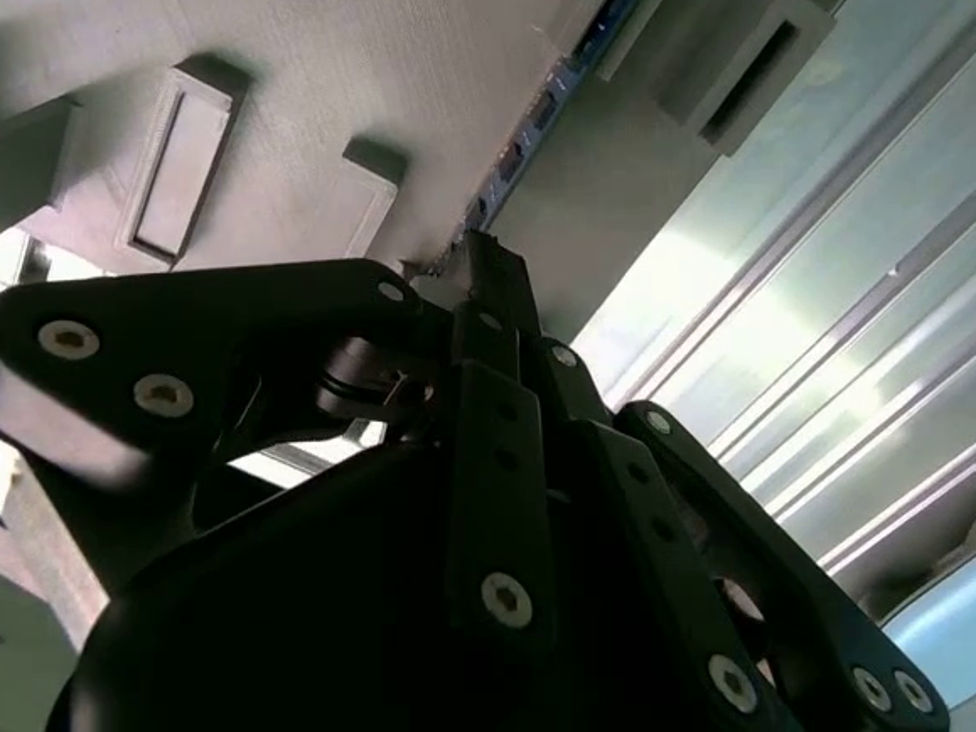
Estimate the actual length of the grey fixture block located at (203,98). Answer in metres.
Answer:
0.058m.
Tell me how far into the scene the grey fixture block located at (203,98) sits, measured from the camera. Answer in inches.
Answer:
It's about 6.6in away.
